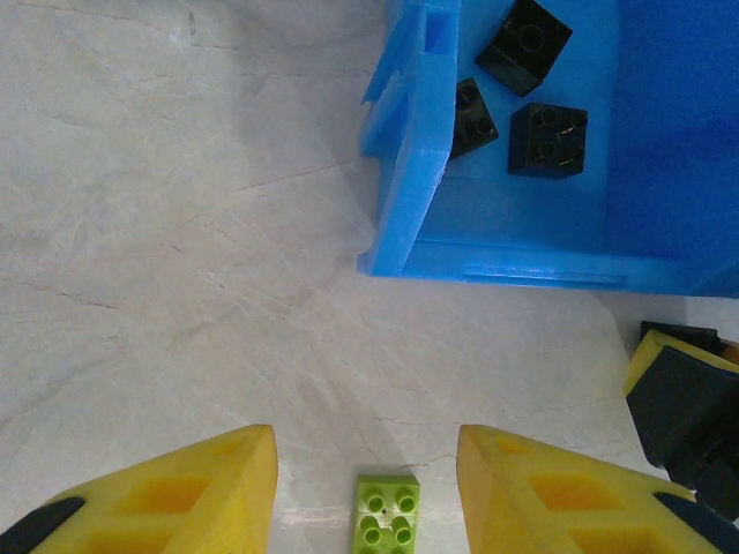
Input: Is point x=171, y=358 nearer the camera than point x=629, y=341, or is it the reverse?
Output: point x=171, y=358
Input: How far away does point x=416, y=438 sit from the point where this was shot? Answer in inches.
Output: about 9.4 inches
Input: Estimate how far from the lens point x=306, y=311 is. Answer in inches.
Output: about 8.9 inches
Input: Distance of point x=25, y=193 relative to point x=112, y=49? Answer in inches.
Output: about 3.1 inches
